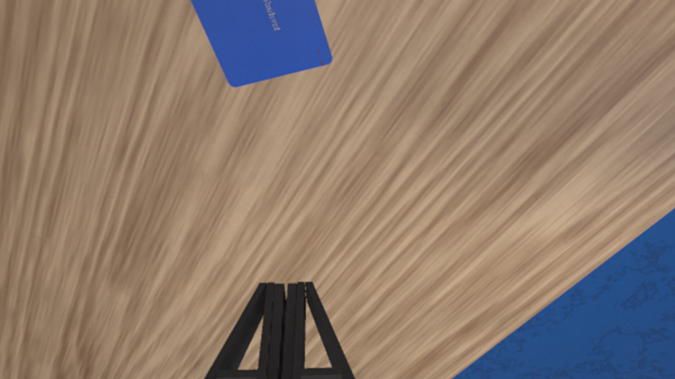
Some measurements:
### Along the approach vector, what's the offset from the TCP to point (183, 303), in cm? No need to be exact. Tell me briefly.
Along the gripper's pointing direction, point (183, 303) lies ahead of the fingertips by 17cm.

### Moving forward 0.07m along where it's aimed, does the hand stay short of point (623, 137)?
Yes

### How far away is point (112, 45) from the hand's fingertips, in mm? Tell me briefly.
From the end effector fingertips to point (112, 45) it is 200mm.

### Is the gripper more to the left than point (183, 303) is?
No

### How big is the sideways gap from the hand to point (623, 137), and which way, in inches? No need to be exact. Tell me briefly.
To be in line with point (623, 137), the fingertips should slide 6in to the right.

